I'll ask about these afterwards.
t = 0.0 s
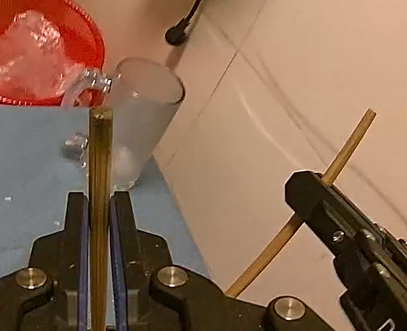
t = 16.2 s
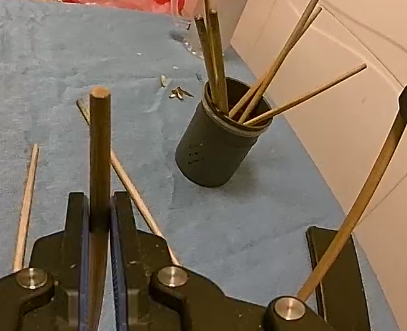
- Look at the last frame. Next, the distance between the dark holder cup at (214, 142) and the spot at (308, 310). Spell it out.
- Thirty-two centimetres
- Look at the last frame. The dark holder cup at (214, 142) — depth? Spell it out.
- Forty centimetres
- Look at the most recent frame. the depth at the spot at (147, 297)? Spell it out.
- Eight centimetres
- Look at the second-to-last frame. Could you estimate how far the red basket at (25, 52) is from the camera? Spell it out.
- Sixty centimetres
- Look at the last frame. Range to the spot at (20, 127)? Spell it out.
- Thirty-eight centimetres
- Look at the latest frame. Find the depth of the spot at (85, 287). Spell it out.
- Eight centimetres
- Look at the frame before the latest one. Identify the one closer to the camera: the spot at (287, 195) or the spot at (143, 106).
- The spot at (287, 195)
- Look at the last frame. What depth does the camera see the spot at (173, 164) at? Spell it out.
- Forty-four centimetres
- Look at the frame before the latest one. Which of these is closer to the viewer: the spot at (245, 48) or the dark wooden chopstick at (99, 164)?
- The dark wooden chopstick at (99, 164)
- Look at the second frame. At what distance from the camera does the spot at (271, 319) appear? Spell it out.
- Eight centimetres
